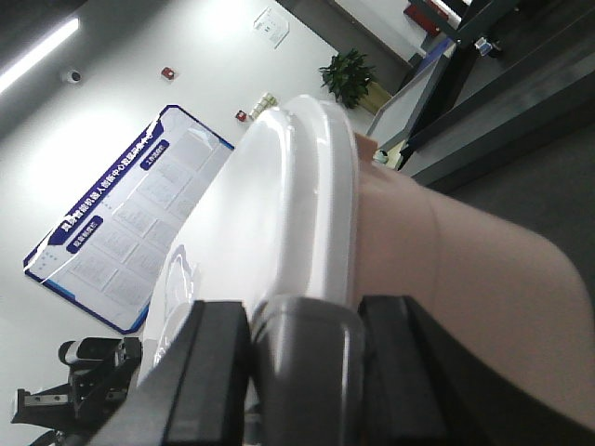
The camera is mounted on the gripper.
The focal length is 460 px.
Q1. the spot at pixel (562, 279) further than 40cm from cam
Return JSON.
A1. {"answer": false}

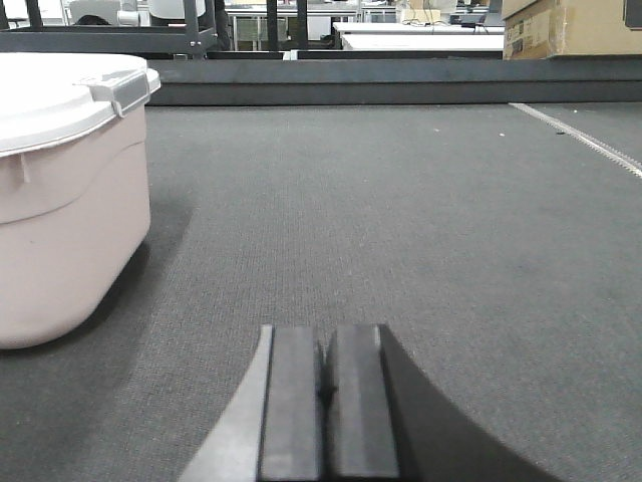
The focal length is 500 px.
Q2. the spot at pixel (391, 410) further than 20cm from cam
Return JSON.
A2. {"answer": false}

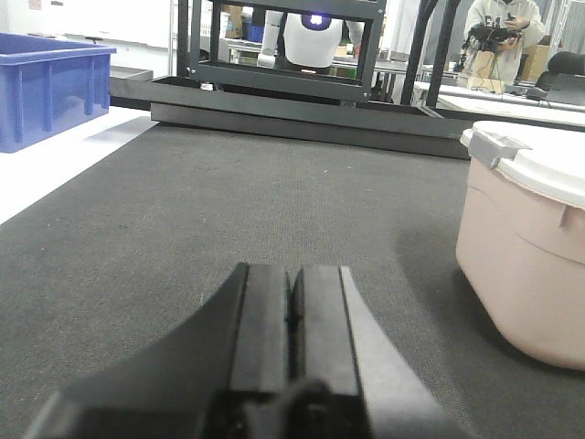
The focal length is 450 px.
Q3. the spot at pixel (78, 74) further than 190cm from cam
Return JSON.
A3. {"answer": false}

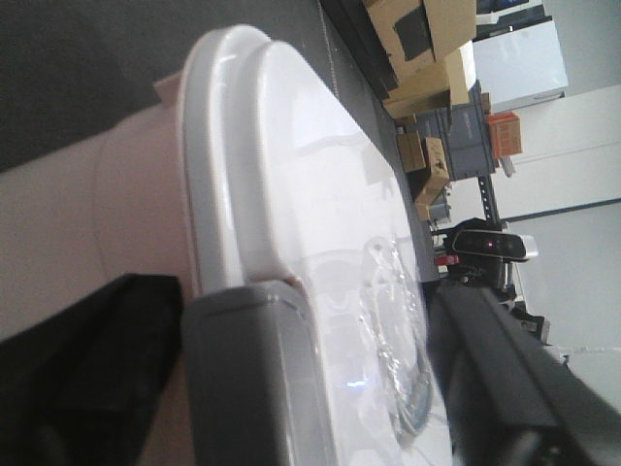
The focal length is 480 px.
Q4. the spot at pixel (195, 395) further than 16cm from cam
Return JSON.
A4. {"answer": false}

